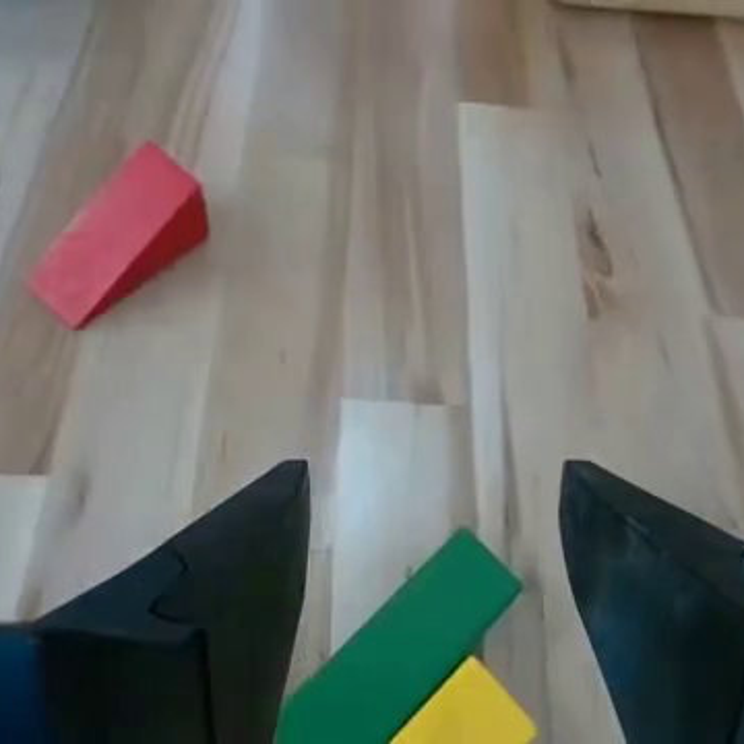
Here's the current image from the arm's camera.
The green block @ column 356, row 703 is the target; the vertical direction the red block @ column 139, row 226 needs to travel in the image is down.
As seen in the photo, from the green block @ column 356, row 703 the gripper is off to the right.
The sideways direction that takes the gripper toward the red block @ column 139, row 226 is left.
